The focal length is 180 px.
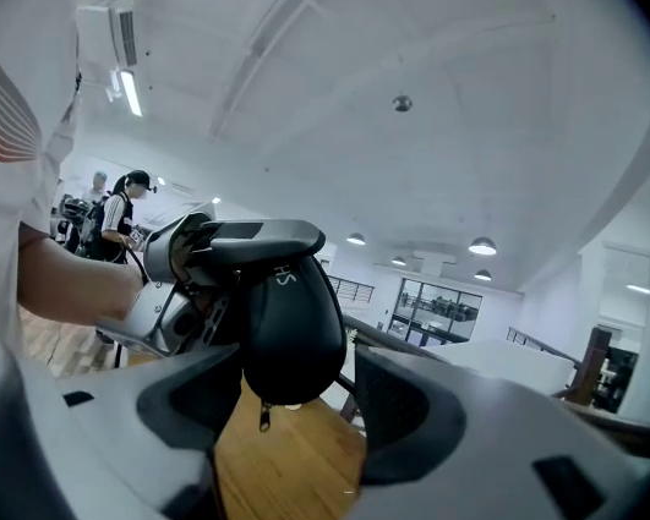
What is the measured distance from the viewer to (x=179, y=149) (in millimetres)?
3160

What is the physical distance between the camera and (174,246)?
0.374 ft

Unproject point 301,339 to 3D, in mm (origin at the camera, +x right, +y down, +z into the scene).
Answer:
(-13, 47, 103)

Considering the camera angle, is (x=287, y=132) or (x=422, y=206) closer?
(x=287, y=132)

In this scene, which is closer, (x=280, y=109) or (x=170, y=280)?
(x=170, y=280)

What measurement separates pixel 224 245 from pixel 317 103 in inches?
121.26

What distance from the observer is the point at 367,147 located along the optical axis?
2852mm

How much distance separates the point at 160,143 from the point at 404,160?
5.394m

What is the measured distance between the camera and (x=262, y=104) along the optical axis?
89.27 inches

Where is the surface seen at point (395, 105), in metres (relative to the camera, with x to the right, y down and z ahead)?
(0.710, -1.426, 1.394)

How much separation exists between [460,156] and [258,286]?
353.3 cm

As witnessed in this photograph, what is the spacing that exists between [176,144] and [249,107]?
2.305m

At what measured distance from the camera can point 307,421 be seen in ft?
1.434

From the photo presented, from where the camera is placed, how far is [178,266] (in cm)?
11.5

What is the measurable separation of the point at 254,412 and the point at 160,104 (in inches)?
181.79

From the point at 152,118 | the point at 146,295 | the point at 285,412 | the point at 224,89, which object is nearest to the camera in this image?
the point at 146,295

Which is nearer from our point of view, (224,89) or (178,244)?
(178,244)

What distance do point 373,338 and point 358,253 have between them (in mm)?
6019

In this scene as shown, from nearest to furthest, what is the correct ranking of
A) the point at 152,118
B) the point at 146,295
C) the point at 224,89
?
the point at 146,295 → the point at 224,89 → the point at 152,118

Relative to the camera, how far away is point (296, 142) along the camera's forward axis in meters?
3.025

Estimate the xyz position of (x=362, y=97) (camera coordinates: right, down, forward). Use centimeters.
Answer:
(57.3, -215.4, 198.0)

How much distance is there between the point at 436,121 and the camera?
6.558ft

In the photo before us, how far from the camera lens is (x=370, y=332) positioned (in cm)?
60.8
